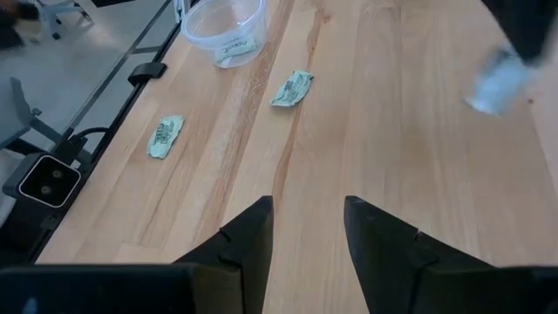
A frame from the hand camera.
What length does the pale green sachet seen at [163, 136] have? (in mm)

55

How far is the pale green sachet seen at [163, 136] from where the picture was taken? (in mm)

311

